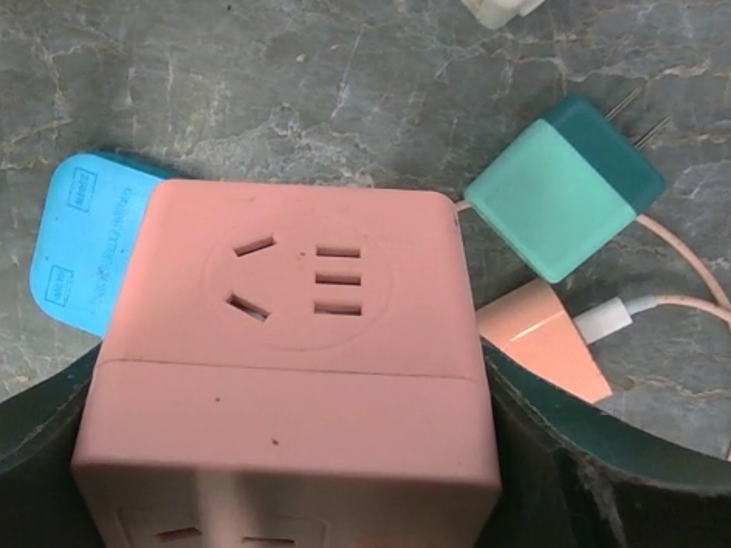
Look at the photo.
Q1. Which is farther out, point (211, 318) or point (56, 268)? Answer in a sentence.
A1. Point (56, 268) is the farther one.

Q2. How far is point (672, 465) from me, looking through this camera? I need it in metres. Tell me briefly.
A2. About 0.075 m.

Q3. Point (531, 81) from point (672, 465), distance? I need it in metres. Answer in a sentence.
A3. I'd say 0.175 m.

